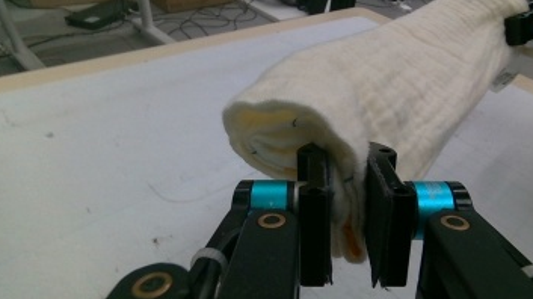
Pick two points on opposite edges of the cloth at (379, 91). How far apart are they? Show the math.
True span ≈ 8.1 cm
Edge pixels: (317, 46), (446, 140)
Span in the image = √((446 − 317)² + (140 − 46)²) = 160 px
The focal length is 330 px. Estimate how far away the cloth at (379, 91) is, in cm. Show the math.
Depth = focal length × true span / span in the image = 330 × 8.1 / 160 = 16.7 cm
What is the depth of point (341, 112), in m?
0.112
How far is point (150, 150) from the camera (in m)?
0.281
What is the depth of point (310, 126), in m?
0.105
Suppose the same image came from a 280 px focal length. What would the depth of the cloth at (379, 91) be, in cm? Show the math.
Depth = focal length × true span / span in the image = 280 × 8.1 / 160 = 14.2 cm
